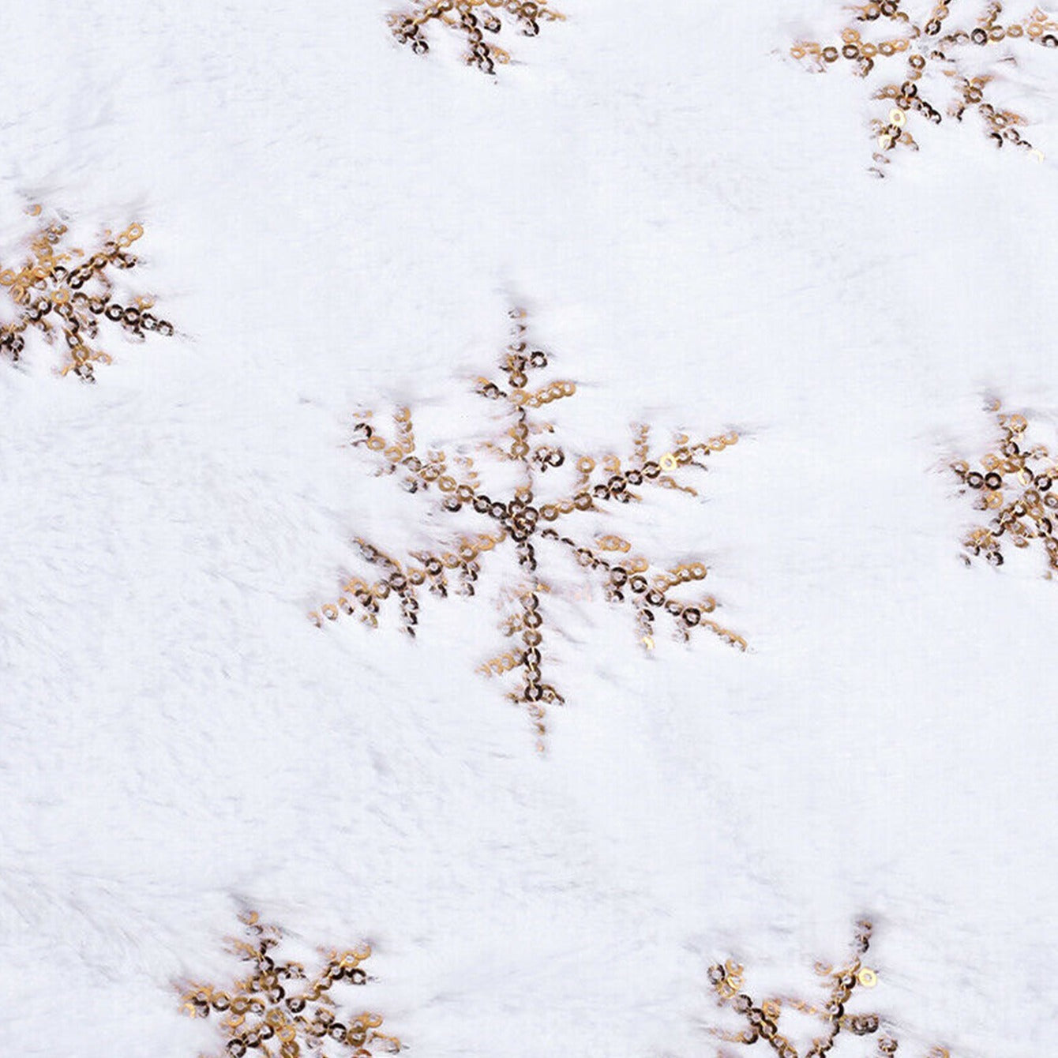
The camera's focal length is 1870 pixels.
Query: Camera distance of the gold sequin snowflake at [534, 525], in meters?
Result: Its depth is about 0.405 metres.
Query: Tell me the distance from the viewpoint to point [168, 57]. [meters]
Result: Roughly 0.402 metres from the viewpoint.
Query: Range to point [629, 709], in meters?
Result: That's 0.403 metres.
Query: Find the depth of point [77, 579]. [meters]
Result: Around 0.402 metres.
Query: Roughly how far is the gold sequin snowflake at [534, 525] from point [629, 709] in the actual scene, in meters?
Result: Estimated: 0.045 metres.
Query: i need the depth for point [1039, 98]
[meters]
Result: Roughly 0.401 metres.
